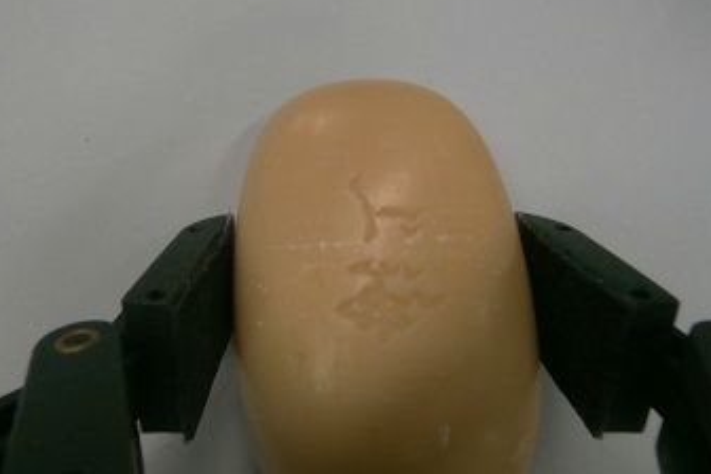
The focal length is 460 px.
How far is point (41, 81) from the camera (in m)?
0.131
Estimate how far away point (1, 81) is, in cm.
13.1
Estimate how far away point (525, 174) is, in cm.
11.7
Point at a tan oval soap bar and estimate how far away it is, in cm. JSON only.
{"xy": [388, 350], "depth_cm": 6.8}
